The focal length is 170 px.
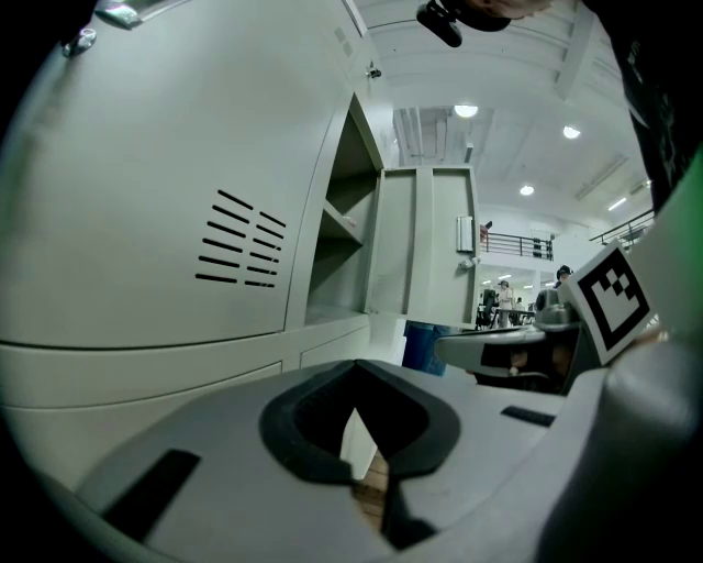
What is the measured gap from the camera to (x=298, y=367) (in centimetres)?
17.5

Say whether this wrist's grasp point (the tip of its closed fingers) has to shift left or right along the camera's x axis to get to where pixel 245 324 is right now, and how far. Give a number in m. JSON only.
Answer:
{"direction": "left", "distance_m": 0.091}

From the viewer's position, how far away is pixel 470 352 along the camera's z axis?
0.11 metres

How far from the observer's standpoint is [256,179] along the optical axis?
10.6 centimetres

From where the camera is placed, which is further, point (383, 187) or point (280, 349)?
point (383, 187)

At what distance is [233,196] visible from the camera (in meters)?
0.09

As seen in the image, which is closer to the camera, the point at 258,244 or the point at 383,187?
the point at 258,244

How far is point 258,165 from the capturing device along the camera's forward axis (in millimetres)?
105

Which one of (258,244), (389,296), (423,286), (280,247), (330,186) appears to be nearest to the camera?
(258,244)

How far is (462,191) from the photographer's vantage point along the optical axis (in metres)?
0.36

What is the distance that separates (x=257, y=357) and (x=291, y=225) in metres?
0.12

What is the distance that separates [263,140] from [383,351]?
0.60 meters

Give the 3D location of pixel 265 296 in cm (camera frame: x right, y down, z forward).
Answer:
(-7.4, 1.3, 13.1)

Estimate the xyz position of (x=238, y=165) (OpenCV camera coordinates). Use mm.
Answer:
(-81, -82, 90)

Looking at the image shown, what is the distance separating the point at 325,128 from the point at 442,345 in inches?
11.01

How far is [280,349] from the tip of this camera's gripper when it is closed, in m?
0.09

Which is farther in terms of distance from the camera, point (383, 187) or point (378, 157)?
point (383, 187)

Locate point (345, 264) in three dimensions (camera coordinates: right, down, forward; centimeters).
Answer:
(-2.1, -5.0, 49.9)

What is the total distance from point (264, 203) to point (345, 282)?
0.38 metres

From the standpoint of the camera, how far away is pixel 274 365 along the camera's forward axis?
0.14 meters

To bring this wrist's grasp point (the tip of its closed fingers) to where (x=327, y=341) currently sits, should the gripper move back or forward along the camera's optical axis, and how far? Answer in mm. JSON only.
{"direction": "forward", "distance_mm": 124}

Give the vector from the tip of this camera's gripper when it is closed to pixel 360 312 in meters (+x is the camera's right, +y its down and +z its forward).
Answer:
(0.013, 0.027, 0.297)

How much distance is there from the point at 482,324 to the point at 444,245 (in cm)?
426.4

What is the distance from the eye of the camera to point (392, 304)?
0.39 meters

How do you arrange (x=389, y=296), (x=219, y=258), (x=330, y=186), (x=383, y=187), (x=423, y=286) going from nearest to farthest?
1. (x=219, y=258)
2. (x=423, y=286)
3. (x=389, y=296)
4. (x=383, y=187)
5. (x=330, y=186)

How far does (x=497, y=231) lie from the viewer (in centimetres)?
454.4

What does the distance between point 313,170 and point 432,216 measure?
1.051ft
